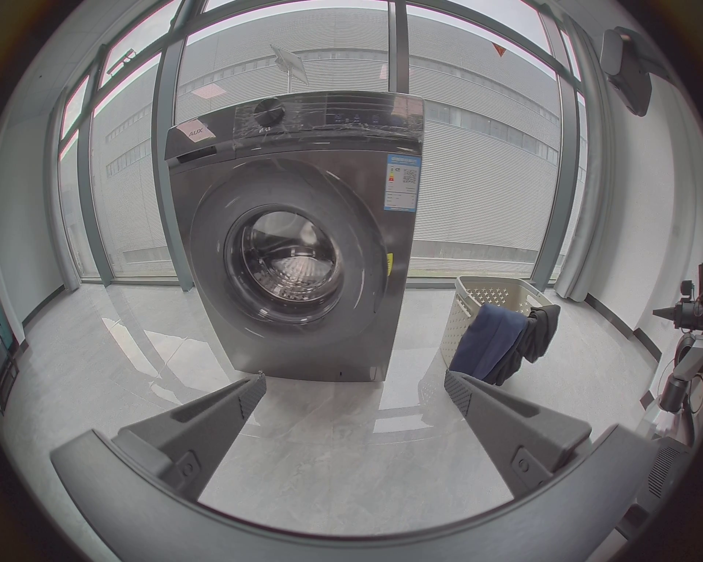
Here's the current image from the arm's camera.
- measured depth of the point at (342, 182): 345 mm.
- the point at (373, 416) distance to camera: 546 mm.
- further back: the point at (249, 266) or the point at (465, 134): The point at (465, 134).
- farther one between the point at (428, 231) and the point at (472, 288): The point at (428, 231).
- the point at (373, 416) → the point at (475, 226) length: 1323 mm.
